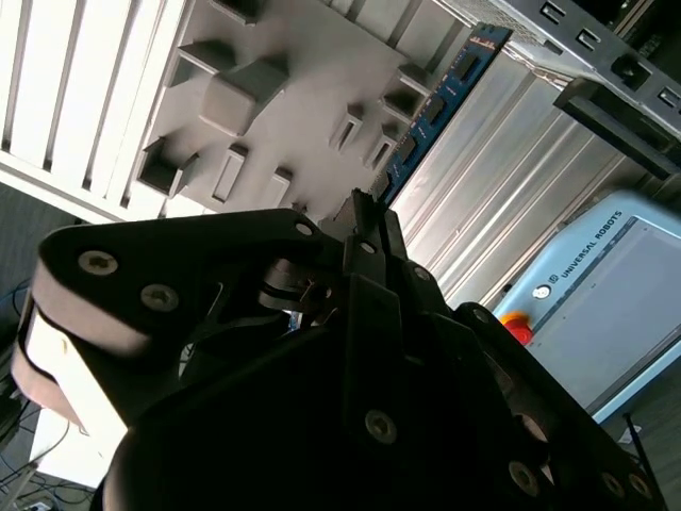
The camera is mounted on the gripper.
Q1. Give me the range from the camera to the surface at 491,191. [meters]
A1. 0.416 m

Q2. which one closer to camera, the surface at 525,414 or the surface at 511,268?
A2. the surface at 525,414

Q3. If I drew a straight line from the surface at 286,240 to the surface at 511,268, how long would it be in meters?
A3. 0.406 m

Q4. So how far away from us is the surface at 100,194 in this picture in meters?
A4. 0.433 m

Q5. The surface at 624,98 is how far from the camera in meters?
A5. 0.218 m

